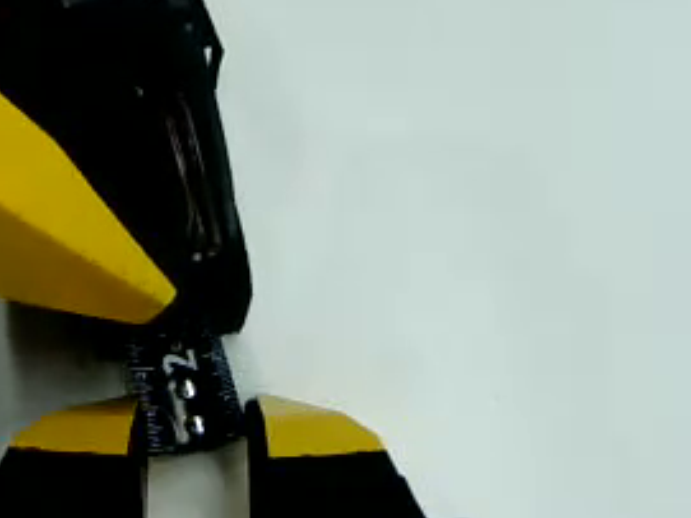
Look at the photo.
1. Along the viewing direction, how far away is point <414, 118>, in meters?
0.18 m.
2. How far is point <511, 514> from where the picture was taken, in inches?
Around 5 in.
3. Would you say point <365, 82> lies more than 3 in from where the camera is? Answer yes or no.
yes
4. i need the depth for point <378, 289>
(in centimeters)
About 15 cm.
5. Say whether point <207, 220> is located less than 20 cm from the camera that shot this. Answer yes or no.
yes
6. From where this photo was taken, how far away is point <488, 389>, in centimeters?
Maybe 14 cm.
